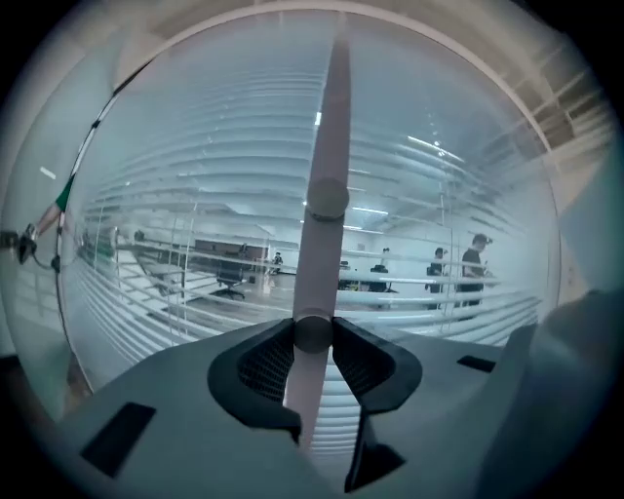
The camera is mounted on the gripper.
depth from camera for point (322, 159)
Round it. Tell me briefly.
Point (322, 159) appears at a camera distance of 12 cm.

